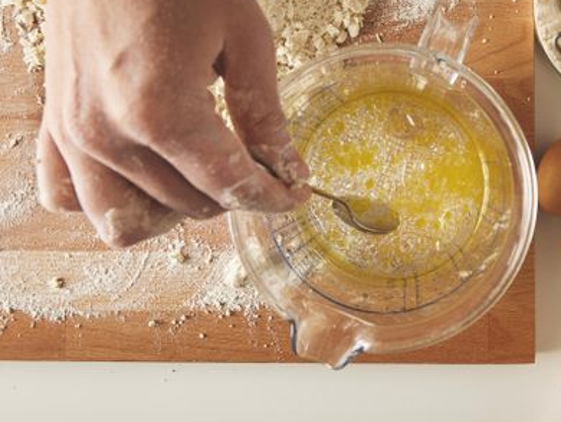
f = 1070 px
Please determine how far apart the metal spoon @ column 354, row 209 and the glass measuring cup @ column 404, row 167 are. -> About 4.0 centimeters
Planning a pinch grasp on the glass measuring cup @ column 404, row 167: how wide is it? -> About 16.0 centimeters
